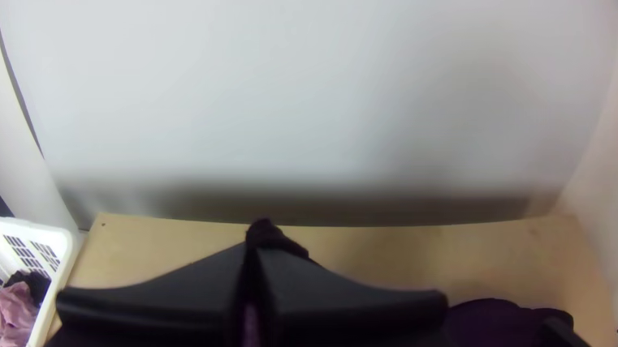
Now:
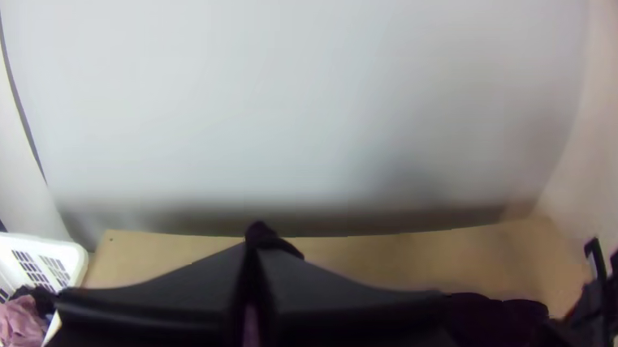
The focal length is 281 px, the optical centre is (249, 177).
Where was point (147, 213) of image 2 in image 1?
[148, 190]
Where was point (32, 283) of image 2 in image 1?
[27, 268]
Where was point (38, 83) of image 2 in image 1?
[31, 57]
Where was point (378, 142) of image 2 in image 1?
[397, 123]
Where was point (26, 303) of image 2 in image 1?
[19, 291]
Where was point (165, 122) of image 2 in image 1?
[163, 95]
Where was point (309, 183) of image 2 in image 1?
[320, 164]
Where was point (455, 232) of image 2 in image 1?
[473, 227]
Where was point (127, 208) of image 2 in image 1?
[126, 186]
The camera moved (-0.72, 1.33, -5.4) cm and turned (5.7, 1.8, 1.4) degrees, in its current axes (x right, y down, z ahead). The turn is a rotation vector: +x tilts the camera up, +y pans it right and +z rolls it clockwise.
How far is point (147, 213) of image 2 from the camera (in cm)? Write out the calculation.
In image 1: (148, 190)
Lens distortion: small
Without the rotation = (148, 190) rotated by (-5.7, -1.8, -1.4) degrees = (138, 221)
Disparity in x = 138 - 147 = -9 px, too small to triangulate
Depth ≈ 77.1 cm
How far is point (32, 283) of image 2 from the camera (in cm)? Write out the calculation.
In image 1: (27, 268)
Lens distortion: too large to triangulate
Depth ≈ 55.6 cm
